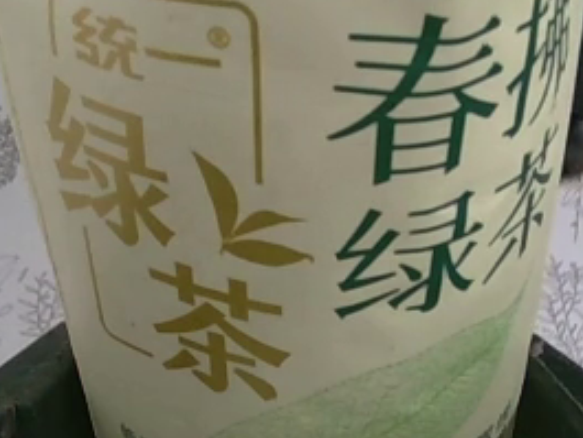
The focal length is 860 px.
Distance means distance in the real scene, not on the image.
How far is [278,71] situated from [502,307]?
0.040 meters

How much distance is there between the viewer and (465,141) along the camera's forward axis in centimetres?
7.3

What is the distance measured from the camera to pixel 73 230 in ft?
0.281

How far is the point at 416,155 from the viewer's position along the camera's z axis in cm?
7.2

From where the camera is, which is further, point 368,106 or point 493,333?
point 493,333

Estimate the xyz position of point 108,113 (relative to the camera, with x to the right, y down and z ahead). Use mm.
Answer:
(-15, -9, 73)

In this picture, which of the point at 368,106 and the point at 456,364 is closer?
the point at 368,106

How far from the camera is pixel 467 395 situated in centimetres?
9.6

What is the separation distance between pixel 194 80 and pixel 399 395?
4.1 centimetres

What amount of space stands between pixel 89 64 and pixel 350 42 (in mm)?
22

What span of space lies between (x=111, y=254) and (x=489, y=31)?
0.041 m

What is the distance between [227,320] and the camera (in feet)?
0.271

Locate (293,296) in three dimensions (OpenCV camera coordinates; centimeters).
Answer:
(0.0, 0.7, 8.0)

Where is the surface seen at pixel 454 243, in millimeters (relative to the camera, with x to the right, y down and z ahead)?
(15, 2, 80)

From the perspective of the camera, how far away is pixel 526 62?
2.87 inches

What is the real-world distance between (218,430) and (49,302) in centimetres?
32.2

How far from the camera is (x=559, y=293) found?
382 mm

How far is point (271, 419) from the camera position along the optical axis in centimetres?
9.0

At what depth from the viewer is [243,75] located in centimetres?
6.7

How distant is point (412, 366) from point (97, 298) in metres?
0.033
